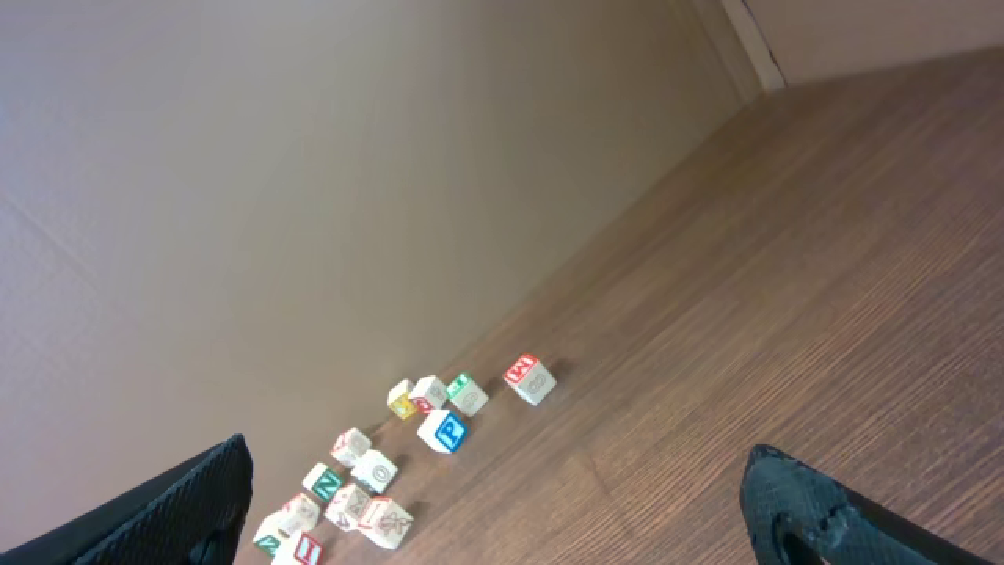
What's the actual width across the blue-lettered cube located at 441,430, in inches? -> About 1.7 inches across.
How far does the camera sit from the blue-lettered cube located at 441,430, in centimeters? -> Approximately 48.8 centimeters.
